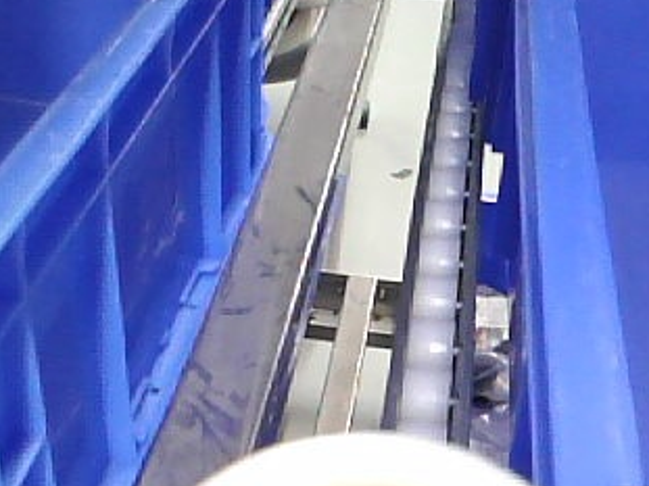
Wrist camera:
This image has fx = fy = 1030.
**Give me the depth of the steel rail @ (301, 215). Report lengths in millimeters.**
513 mm.

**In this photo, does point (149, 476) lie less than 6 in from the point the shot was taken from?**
No.

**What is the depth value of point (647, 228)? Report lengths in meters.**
0.53 m.

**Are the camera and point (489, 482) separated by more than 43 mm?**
Yes.

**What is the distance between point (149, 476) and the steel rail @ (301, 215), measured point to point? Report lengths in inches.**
7 in.

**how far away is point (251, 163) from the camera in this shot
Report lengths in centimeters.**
56 cm.

